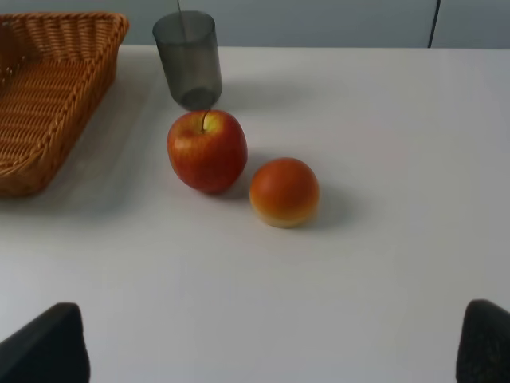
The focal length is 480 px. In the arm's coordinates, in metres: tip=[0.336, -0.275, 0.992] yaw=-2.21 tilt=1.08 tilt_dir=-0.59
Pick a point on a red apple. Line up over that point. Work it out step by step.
Red apple: at (206, 150)
Going straight down, the gripper lands: below the image
Gap right in the image ≈ -0.058 m
Gap up in the image ≈ 0.264 m
Image right, in the arm's axes = (cos(yaw), sin(yaw)) = (cos(-2.21), sin(-2.21)) = (-0.597, -0.803)
Image up, in the arm's axes = (-sin(yaw), cos(yaw)) = (0.803, -0.597)
Move = gap right * image right + gap up * image up = -0.058 * (-0.597, -0.803) + 0.264 * (0.803, -0.597) = (0.247, -0.111) m
Goal = tip + move = (0.336, -0.275) + (0.247, -0.111) = (0.583, -0.386) m
Distance to move = sqrt(0.247^2 + (-0.111)^2) = 0.271 m
Lined up before the move (within 0.02 m)? 0.271 >= 0.02, so no
